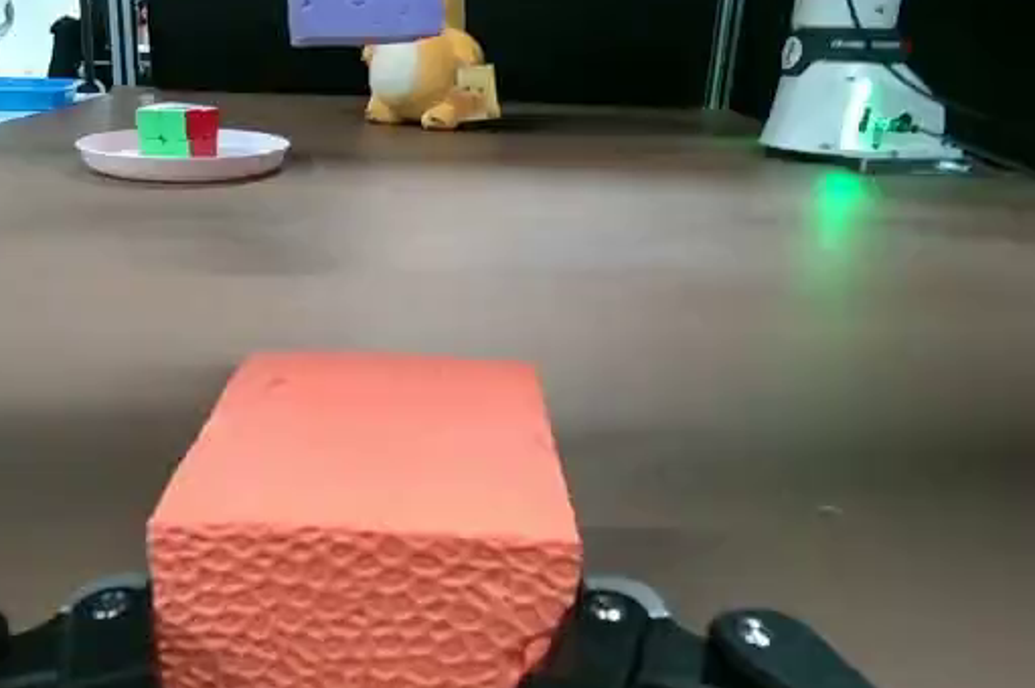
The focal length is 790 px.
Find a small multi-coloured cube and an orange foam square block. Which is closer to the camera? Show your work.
Small multi-coloured cube: pixel (171, 130), depth ≈ 66.4 cm
Orange foam square block: pixel (365, 537), depth ≈ 10.5 cm
Depths: 10.5 < 66.4
Closer: orange foam square block
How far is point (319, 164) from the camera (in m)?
0.749
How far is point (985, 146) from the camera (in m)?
0.912
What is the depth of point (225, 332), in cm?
33.7
